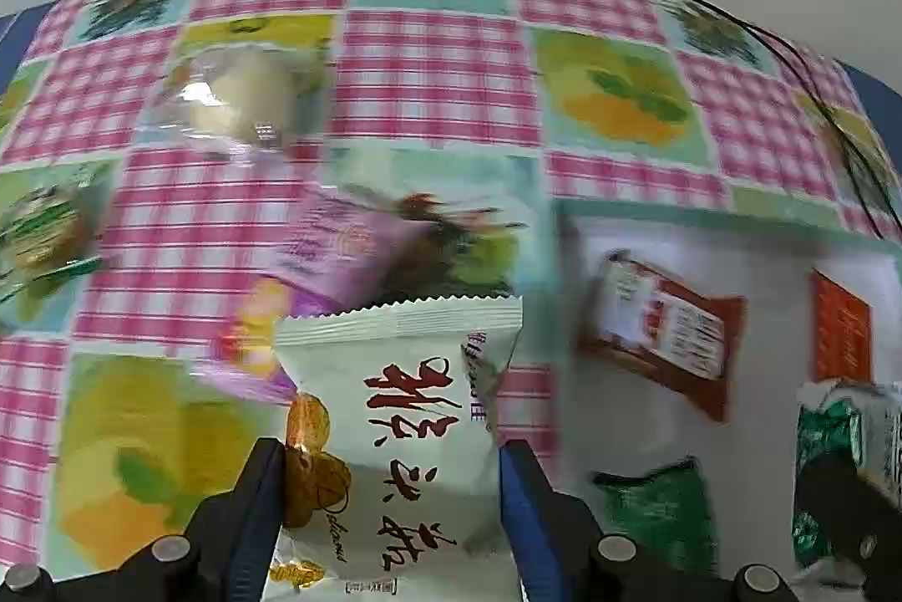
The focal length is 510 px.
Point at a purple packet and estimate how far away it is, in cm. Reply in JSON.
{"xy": [341, 249], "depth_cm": 21.0}
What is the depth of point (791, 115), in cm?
29.2
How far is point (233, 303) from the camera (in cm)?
23.9
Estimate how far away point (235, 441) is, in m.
0.214
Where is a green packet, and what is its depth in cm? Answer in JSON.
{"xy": [661, 510], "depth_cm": 17.2}
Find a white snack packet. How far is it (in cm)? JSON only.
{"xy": [392, 506], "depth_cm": 11.1}
